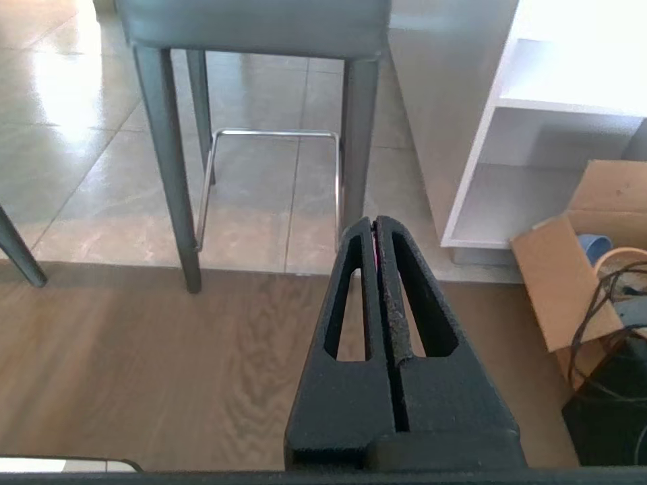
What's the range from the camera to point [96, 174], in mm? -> I'd say 1292 mm.
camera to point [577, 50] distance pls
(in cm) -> Roughly 92.6 cm.
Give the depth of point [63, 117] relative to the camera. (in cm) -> Point [63, 117] sits about 151.3 cm away.
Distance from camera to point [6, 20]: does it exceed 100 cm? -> yep
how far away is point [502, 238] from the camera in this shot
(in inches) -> Estimated at 38.8 in.
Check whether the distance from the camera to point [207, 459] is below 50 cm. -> nope
